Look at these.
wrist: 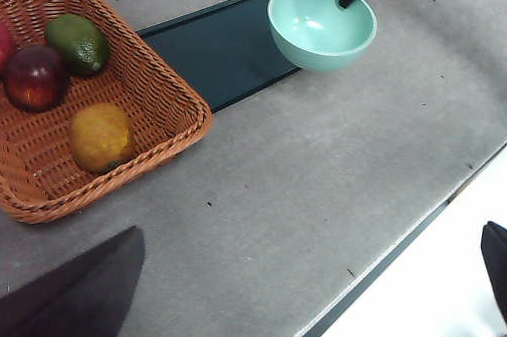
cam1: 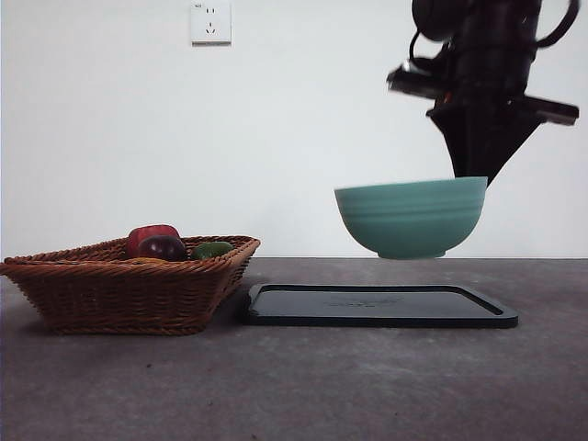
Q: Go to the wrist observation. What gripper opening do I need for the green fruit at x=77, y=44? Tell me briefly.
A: About 48 millimeters, judging by the image.
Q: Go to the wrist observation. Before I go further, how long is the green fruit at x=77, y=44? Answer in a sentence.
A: It's about 74 millimeters long.
